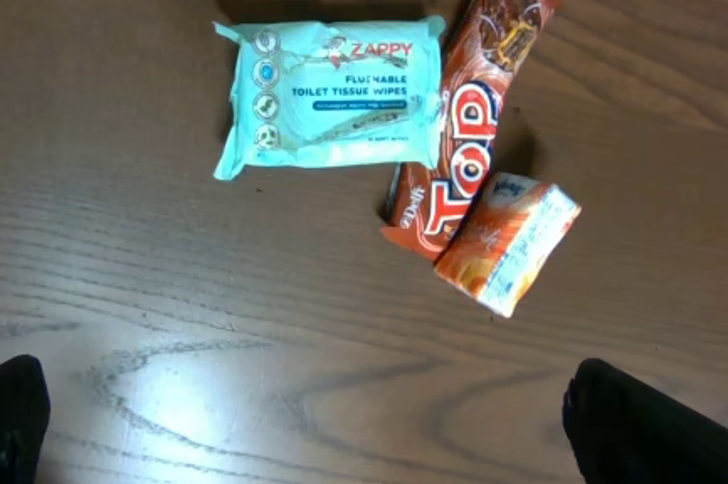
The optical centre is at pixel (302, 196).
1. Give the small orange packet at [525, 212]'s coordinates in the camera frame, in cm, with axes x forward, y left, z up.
28.5, -11.5, -0.8
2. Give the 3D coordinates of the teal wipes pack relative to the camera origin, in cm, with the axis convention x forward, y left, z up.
27.4, -1.7, 5.7
